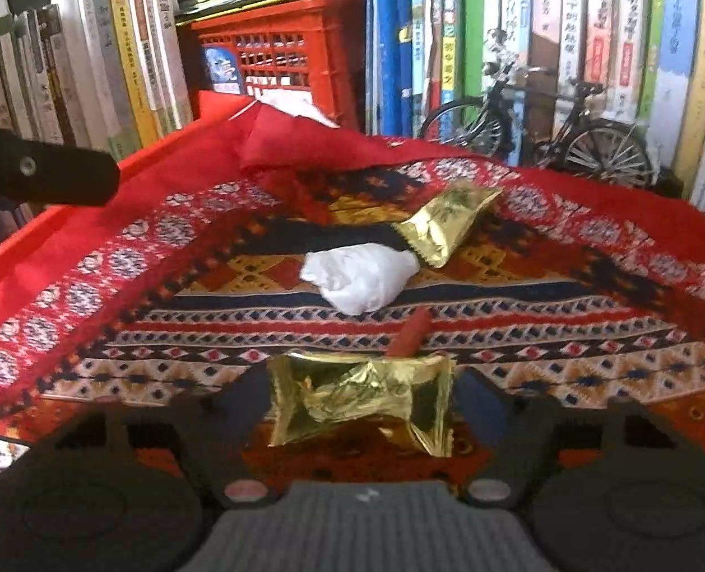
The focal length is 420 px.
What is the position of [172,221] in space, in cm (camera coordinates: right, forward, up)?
(-12.0, 25.7, 4.2)

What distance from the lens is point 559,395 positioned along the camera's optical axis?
15.0 cm

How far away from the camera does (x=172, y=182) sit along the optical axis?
0.277 meters

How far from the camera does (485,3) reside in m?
0.243

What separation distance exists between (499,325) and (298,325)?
0.092 m

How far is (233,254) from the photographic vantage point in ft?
0.775

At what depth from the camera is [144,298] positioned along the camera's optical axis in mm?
218

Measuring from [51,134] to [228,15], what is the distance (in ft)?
0.688

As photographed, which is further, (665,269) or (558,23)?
(558,23)

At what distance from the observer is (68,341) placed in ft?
0.648

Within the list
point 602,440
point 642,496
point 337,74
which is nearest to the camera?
point 642,496

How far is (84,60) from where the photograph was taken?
302 millimetres

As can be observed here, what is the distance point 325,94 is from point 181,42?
21.0 centimetres

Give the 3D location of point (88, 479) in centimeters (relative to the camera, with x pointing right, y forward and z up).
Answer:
(-4.3, 5.2, -3.2)

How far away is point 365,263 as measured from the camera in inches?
7.65

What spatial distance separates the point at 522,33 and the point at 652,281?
0.196 metres

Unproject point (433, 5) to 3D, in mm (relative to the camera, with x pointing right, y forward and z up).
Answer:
(58, 255, 208)

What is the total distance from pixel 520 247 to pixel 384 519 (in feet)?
0.639

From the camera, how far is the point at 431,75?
0.965 ft

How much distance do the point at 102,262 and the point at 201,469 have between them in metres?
0.227

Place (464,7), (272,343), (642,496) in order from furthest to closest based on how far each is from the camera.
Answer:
1. (464,7)
2. (272,343)
3. (642,496)

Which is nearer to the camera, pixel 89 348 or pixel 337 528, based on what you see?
pixel 337 528

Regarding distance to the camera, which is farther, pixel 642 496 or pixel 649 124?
pixel 649 124
